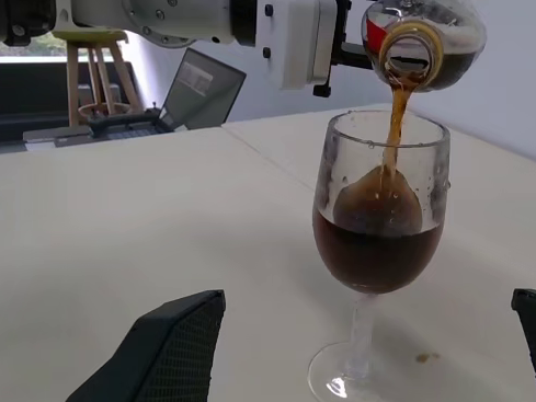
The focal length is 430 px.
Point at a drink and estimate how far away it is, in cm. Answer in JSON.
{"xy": [376, 264], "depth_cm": 21.5}
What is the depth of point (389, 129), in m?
0.22
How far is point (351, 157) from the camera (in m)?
0.20
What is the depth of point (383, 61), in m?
0.21
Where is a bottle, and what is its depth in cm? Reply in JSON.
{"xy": [422, 43], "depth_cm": 19.9}
